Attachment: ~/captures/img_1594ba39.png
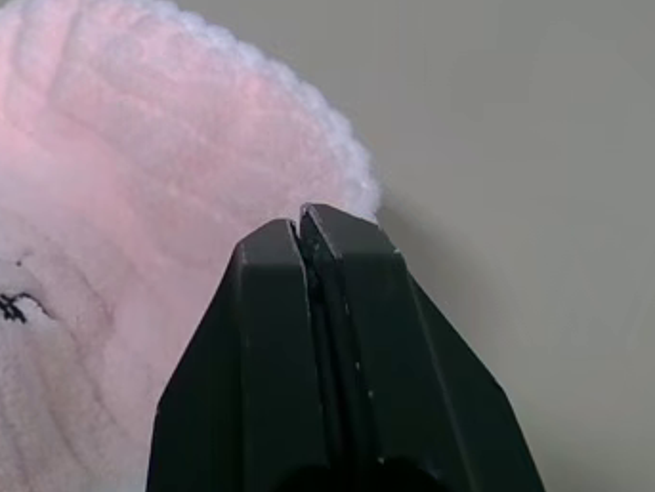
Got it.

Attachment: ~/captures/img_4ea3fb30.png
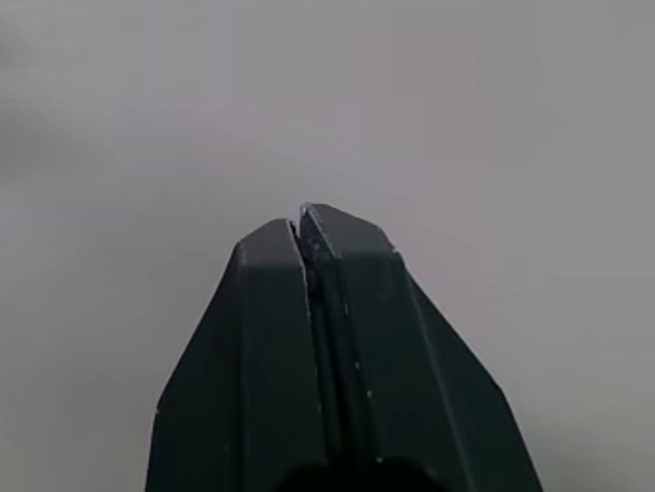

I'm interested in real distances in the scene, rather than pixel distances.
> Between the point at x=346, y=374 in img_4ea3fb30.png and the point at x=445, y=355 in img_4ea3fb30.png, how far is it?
about 9 mm
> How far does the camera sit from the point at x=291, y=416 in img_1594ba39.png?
about 62 mm
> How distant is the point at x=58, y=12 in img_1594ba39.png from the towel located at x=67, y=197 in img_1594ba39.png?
about 54 mm
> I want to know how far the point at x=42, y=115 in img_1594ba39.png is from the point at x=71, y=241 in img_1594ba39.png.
about 45 mm
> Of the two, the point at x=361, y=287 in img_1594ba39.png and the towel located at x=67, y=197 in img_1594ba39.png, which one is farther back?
the towel located at x=67, y=197 in img_1594ba39.png
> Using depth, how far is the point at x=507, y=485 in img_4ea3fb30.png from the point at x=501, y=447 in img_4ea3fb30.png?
about 3 mm
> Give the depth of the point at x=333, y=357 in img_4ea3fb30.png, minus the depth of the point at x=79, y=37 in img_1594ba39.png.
-119 mm
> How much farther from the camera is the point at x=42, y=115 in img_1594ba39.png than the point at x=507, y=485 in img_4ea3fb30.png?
128 mm
